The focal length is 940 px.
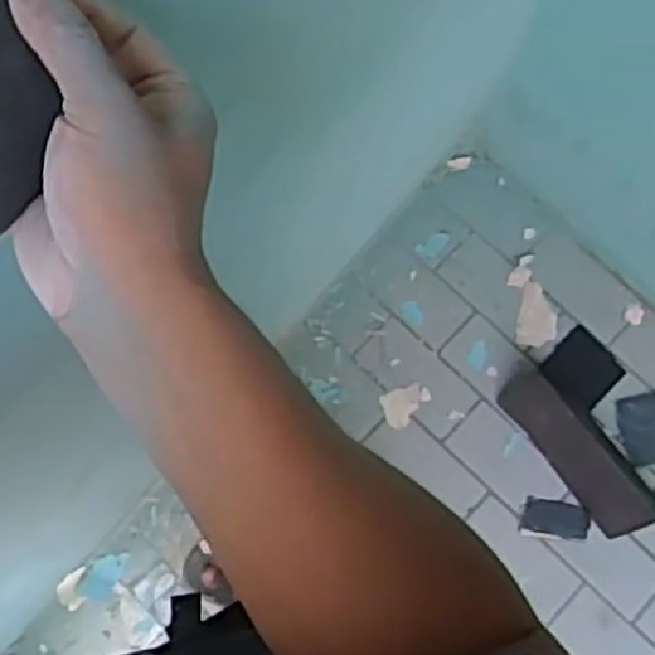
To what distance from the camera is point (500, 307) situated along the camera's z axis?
1578 mm

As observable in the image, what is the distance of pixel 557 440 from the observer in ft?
4.944

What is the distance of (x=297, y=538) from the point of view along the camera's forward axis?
1.240 feet

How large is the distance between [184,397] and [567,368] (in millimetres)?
1273

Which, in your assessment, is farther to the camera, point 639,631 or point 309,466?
point 639,631

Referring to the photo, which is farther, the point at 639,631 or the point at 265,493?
the point at 639,631

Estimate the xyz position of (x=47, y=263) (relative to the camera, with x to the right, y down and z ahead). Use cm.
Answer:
(-10.6, -2.4, 34.8)

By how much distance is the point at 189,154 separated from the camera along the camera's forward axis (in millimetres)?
355

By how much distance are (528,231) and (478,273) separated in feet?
0.362

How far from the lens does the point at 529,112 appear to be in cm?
151.1

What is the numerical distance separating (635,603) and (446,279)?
58.9 cm

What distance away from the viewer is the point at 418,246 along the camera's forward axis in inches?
63.21

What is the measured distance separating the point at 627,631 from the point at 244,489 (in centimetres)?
126.2

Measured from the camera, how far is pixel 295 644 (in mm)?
399

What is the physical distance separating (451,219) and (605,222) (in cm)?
24.8

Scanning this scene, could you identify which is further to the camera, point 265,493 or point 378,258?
point 378,258

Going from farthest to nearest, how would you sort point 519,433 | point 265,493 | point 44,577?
1. point 519,433
2. point 44,577
3. point 265,493

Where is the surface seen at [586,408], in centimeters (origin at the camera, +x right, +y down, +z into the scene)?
(41.8, 13.1, 154.0)

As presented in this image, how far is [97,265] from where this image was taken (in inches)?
13.25

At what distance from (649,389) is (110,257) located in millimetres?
1362

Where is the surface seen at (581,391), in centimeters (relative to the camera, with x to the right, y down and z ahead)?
(41.4, 10.3, 155.2)

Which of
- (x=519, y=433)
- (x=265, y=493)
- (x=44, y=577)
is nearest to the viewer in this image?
(x=265, y=493)

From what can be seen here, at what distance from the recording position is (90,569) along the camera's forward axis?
144.9cm
